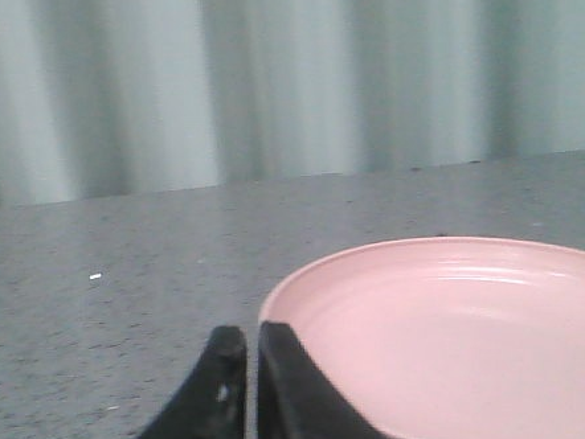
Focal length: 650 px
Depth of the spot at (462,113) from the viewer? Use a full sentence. The spot at (462,113) sits 66.8 cm from the camera.
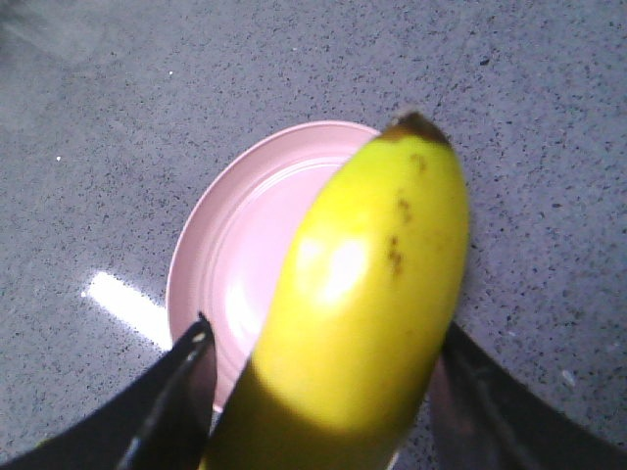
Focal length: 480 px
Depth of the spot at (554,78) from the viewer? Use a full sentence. The spot at (554,78) sits 28.5 cm from the camera.
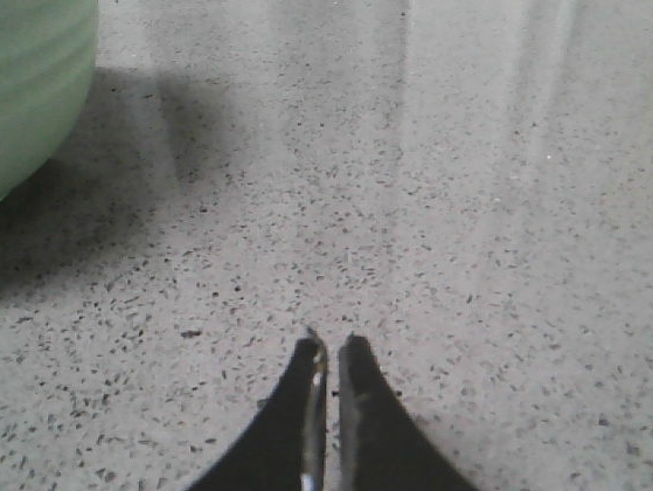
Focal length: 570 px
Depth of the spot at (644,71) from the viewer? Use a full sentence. The spot at (644,71) sits 32.1 cm from the camera.
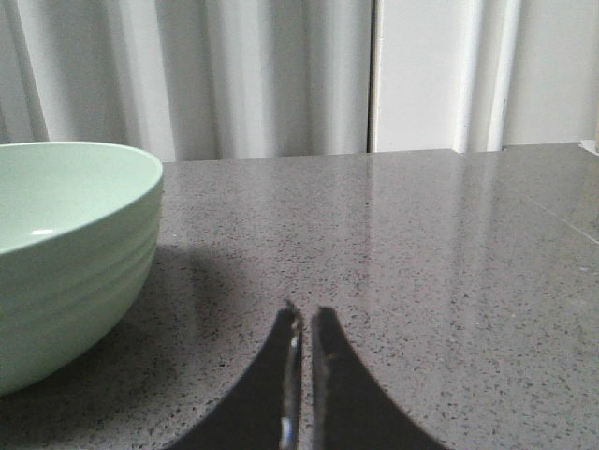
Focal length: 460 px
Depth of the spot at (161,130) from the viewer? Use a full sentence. The spot at (161,130) sits 62.4 cm from the camera.
